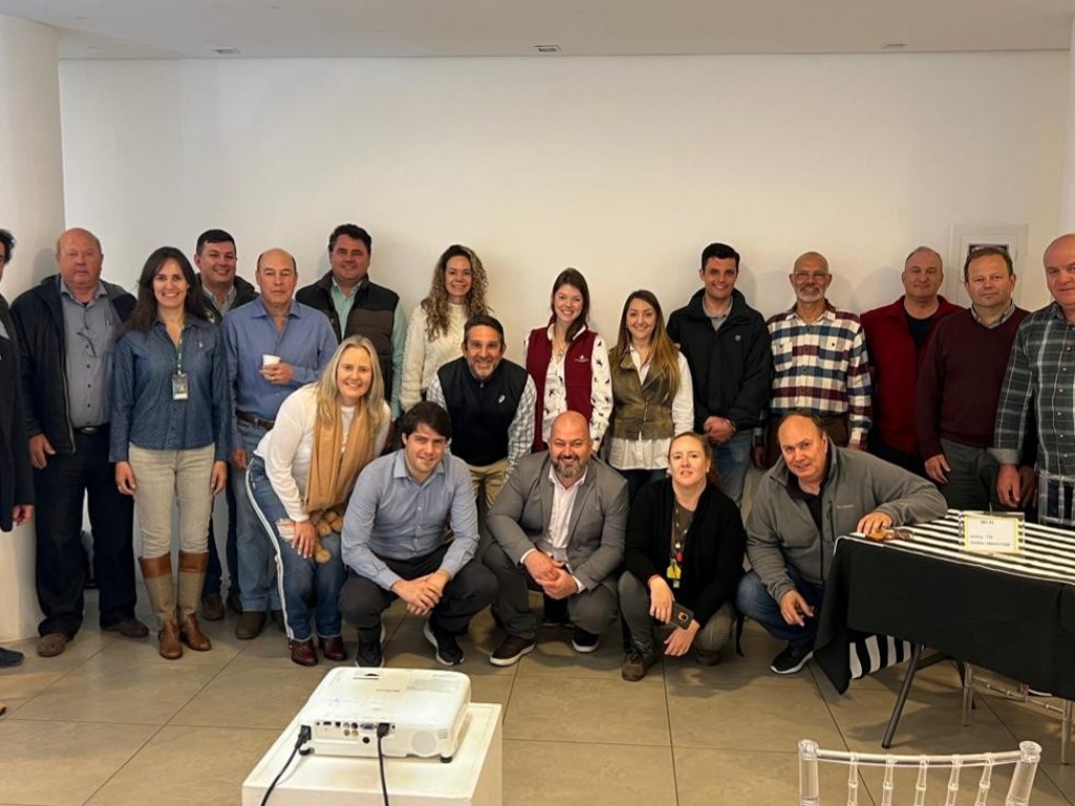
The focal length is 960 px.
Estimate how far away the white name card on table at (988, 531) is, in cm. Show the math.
Edges: (961, 532), (1023, 535)
True span ≈ 18.5 cm
Apparent span = √((1023 - 961)² + (535 - 532)²) = 62 px
Depth = focal length · true span / apparent span = 960 · 18.5 / 62 = 286.5 cm
